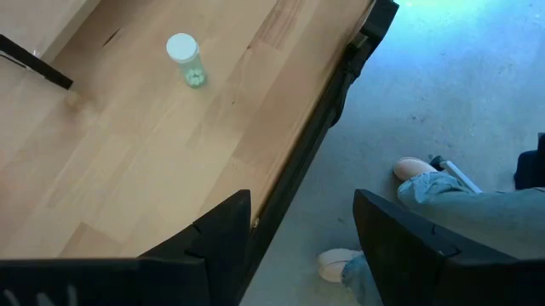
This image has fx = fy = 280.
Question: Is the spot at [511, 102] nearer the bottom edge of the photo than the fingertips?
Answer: No.

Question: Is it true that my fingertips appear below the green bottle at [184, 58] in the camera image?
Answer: Yes.

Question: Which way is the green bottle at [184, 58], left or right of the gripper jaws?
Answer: Left.

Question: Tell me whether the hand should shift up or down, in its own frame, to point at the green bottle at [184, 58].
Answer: Up.

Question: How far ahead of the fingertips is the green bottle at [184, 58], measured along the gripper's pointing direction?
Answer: 16.1cm.

